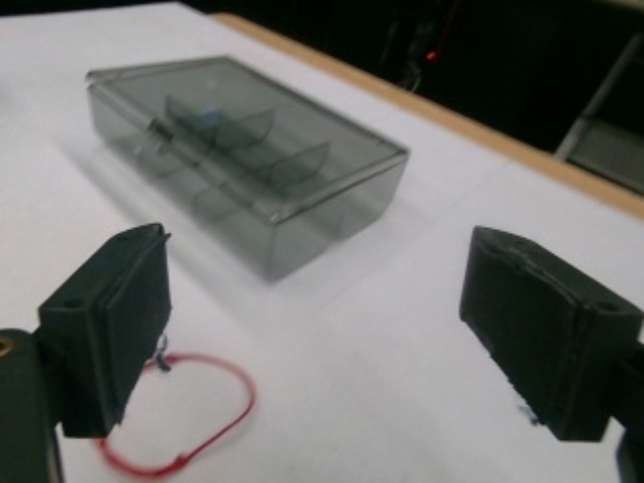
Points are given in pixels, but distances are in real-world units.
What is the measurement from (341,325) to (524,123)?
1609mm

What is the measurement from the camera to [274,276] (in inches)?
9.23

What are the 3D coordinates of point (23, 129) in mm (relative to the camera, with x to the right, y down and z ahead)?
(-221, -83, 303)

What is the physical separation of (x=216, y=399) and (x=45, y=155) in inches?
8.64

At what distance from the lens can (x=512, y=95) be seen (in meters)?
1.601

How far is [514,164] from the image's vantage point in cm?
41.4

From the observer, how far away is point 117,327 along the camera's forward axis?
0.225 feet

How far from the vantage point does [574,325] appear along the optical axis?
0.235 feet

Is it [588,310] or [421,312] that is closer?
[588,310]

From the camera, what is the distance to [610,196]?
441 millimetres

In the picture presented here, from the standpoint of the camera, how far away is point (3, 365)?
2.18 inches

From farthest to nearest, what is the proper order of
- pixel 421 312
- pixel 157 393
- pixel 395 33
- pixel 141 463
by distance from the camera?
pixel 395 33
pixel 421 312
pixel 157 393
pixel 141 463

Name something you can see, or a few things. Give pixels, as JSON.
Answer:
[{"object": "band", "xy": [180, 421]}]

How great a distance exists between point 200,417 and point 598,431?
0.142 m

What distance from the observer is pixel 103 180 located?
277mm

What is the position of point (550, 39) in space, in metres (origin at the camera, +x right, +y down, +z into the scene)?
(0.712, -0.636, 1.438)

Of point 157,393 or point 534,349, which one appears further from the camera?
point 157,393

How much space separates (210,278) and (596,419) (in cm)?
18.9
